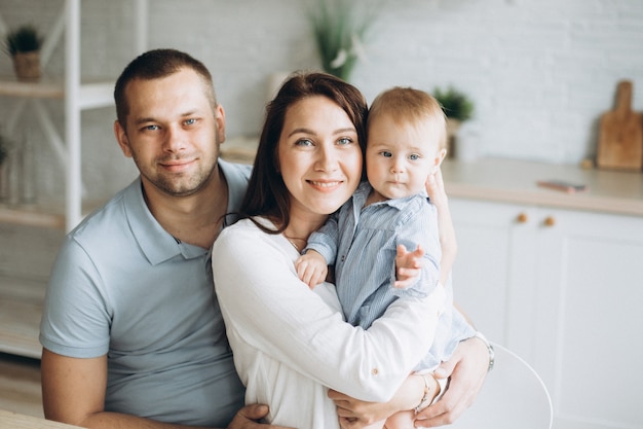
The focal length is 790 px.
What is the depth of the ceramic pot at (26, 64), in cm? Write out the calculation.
Opposite edges: (27, 51), (27, 81)
Physical size ≈ 13.8 cm
Size in pixels = 81 - 51 = 30 px
Distance = focal length · physical size / size in pixels = 790 · 13.8 / 30 = 363.4 cm
